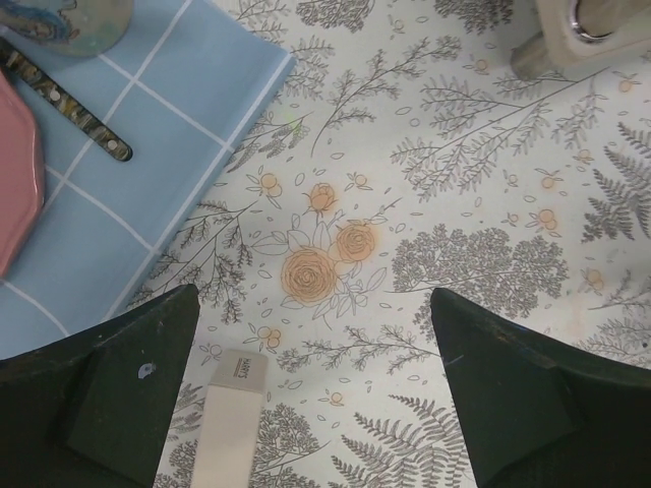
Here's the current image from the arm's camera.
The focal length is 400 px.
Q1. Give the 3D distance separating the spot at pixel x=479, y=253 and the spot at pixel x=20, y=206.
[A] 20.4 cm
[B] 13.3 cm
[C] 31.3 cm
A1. C

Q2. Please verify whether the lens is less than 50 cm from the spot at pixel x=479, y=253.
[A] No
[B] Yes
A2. B

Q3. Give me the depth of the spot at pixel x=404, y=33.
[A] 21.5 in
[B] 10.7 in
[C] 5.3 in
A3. B

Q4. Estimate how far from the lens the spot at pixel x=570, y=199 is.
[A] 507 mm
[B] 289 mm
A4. B

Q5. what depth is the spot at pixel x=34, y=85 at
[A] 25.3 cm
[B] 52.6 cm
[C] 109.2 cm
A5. A

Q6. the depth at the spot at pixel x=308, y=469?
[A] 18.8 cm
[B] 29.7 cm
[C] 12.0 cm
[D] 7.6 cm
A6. B

